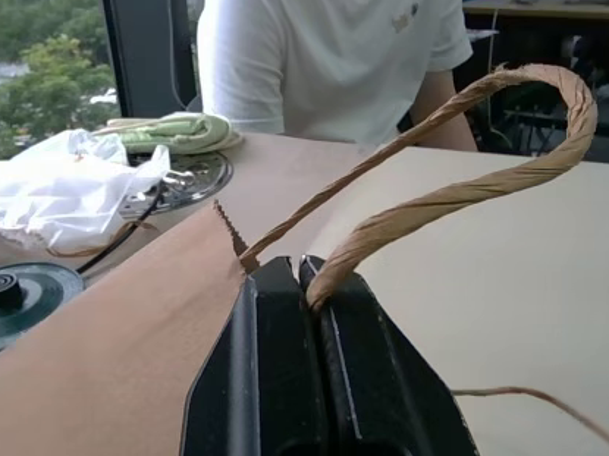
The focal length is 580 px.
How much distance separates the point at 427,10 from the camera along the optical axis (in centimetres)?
95.8

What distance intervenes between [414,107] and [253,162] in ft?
1.479

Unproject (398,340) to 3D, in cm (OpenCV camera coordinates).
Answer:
(1.1, 1.4, 7.1)

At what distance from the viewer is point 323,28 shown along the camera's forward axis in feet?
2.914

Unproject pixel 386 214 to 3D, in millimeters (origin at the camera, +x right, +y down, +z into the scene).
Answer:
(11, -2, 79)

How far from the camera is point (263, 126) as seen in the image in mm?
869

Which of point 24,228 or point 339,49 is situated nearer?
point 24,228

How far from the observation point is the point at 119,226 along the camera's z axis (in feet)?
1.698

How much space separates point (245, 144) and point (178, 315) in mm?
642

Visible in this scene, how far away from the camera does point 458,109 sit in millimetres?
122

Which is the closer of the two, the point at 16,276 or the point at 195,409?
the point at 195,409

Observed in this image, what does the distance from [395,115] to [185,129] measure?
1.320 ft

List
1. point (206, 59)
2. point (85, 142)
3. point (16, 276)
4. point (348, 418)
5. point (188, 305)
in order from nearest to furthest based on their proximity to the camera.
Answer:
1. point (348, 418)
2. point (188, 305)
3. point (16, 276)
4. point (85, 142)
5. point (206, 59)

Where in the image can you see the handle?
(474, 192)

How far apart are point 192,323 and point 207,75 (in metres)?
0.823

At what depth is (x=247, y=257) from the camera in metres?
0.131

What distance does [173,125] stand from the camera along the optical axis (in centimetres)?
72.2

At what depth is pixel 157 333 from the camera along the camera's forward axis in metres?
0.125
